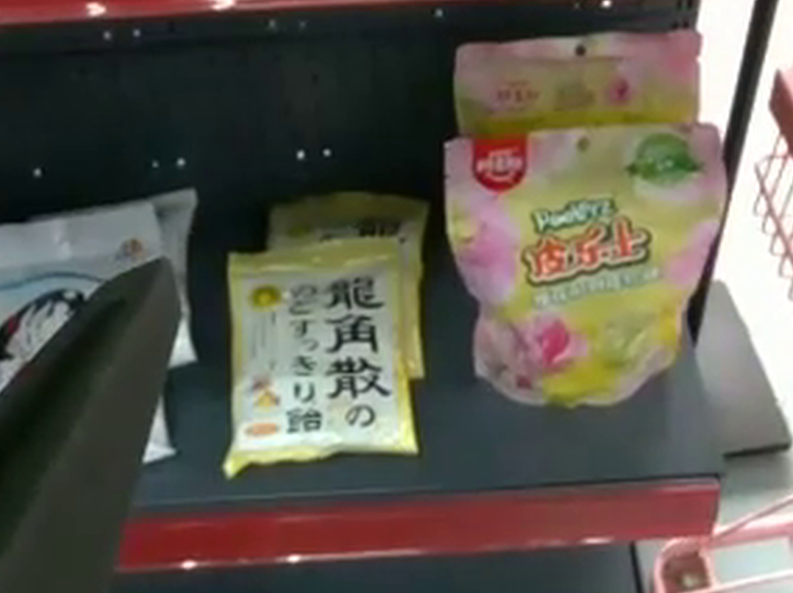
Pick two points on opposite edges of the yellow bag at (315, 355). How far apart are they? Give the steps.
Real size ≈ 11.9 cm
Edges: (233, 361), (400, 350)
Apparent size = √((400 − 233)² + (361 − 350)²) = 167 px
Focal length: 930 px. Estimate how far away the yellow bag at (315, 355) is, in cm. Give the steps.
Depth = focal length × real size / apparent size = 930 × 11.9 / 167 = 66.3 cm
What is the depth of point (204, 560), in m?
0.628
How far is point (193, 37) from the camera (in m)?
0.664
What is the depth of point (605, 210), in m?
0.557
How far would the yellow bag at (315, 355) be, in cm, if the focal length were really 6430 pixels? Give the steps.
Depth = focal length × real size / apparent size = 6430 × 11.9 / 167 = 458.2 cm
